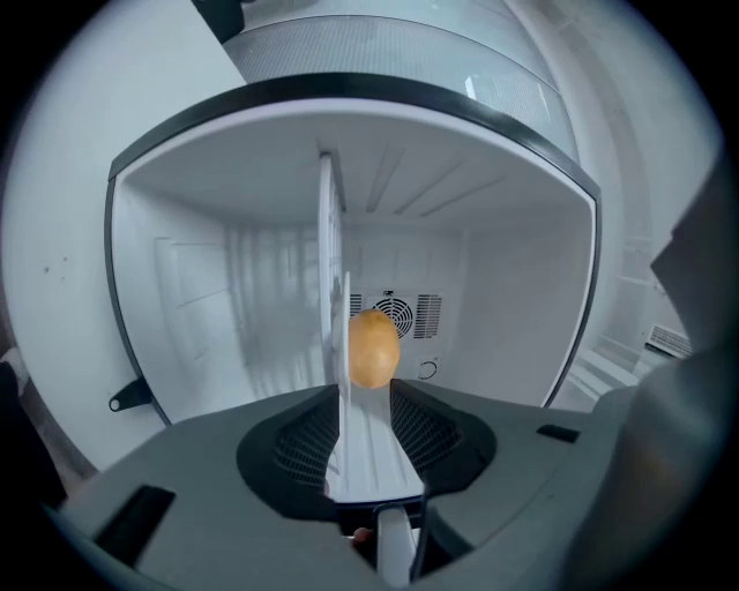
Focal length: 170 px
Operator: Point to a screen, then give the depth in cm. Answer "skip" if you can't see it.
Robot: skip
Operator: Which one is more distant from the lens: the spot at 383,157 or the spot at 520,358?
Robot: the spot at 520,358
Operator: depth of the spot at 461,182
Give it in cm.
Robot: approximately 11.6 centimetres
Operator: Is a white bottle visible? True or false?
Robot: false
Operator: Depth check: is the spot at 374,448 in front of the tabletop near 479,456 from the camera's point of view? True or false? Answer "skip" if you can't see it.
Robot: skip
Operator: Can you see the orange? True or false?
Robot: true
